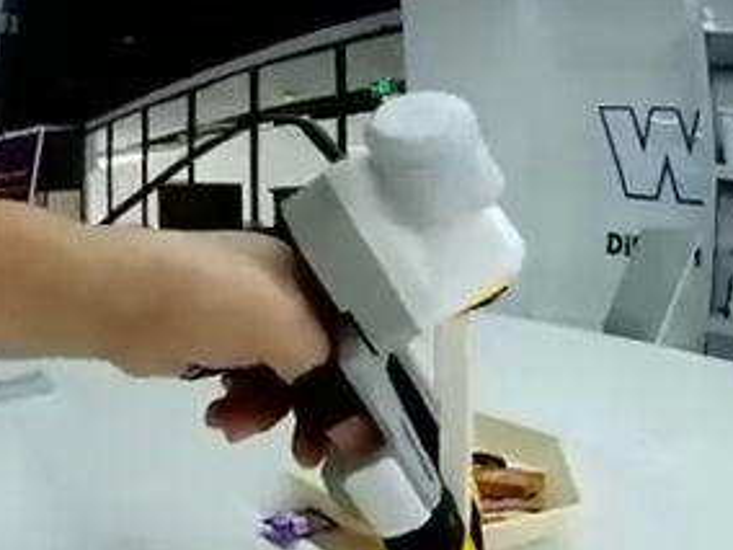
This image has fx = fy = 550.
The spot at pixel [514, 140] is at a depth of 8.9 ft.
The image puts the spot at pixel [127, 153] at a depth of 16.1 ft.
The image puts the spot at pixel [86, 497] at a depth of 1.0 ft.
